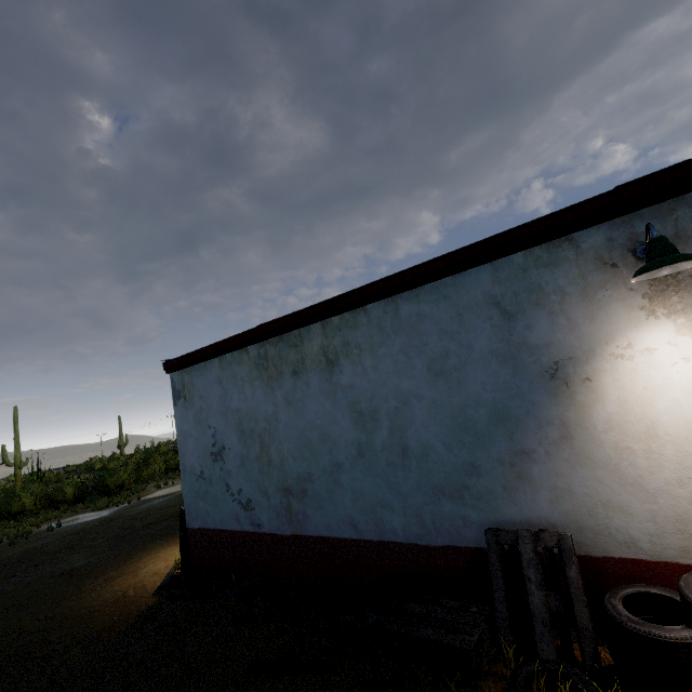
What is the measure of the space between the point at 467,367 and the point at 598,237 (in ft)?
6.00

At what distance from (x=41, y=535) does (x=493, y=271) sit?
832 inches

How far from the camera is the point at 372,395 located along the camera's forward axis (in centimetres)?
478

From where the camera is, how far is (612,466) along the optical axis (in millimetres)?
3332

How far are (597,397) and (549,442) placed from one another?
2.13ft

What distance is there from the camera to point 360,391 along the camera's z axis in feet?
16.0

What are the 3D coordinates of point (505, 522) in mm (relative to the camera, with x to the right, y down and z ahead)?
(1765, 1957, 3830)

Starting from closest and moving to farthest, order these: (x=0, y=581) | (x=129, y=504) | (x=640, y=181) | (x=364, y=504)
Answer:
(x=640, y=181)
(x=364, y=504)
(x=0, y=581)
(x=129, y=504)

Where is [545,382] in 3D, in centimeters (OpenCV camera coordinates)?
(211, 38, 365)

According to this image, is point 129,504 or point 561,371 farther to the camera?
point 129,504

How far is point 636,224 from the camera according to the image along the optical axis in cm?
328

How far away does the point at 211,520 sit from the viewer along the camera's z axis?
6.61m

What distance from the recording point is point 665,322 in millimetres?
3150

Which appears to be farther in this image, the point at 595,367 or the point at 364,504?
the point at 364,504

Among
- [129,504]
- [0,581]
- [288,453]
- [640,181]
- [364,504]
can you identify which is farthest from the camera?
[129,504]

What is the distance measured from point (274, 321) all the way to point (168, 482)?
23405mm

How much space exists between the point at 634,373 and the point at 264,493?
535 cm

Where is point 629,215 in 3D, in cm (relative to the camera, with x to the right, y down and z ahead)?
(271, -125, 331)

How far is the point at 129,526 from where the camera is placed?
13148 mm

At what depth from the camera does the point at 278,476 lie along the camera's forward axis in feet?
18.7

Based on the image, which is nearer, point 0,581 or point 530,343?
point 530,343

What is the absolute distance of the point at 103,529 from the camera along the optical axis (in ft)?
44.5

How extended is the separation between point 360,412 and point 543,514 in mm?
2390
